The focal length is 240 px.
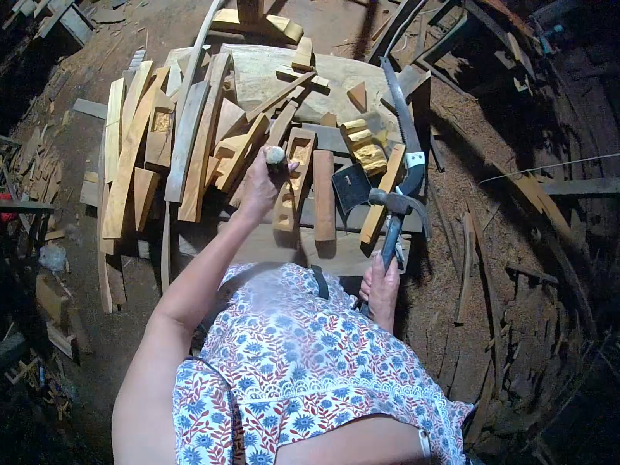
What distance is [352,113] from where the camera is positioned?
65.5cm

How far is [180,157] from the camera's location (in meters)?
0.46

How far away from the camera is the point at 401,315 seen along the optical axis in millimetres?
1449

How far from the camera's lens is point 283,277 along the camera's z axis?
1.297 feet

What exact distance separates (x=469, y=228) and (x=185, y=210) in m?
1.67

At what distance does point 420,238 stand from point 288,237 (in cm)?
114.1

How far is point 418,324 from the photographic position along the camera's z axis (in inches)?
54.60

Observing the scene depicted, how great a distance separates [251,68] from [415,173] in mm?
587

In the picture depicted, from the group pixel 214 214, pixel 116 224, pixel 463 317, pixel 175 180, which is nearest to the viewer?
pixel 116 224

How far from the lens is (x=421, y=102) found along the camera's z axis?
1420 millimetres

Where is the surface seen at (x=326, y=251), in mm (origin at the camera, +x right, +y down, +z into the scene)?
(43, 47, 610)

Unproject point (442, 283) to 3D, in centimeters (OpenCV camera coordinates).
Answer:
(91.2, 34.5, 142.4)

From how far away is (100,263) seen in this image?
18.78 inches

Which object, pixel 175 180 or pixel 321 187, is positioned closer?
pixel 175 180

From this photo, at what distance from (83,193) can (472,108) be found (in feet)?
9.55

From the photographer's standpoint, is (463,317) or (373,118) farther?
(463,317)

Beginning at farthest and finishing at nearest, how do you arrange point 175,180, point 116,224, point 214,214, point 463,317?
1. point 463,317
2. point 214,214
3. point 175,180
4. point 116,224

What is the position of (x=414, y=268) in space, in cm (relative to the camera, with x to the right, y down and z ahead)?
(66.5, 22.6, 140.1)

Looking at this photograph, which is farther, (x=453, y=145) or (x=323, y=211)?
(x=453, y=145)

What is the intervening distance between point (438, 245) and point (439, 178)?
44.4 cm

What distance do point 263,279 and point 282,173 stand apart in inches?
6.93

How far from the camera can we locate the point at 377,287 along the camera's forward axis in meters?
0.37

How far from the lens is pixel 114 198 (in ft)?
1.28
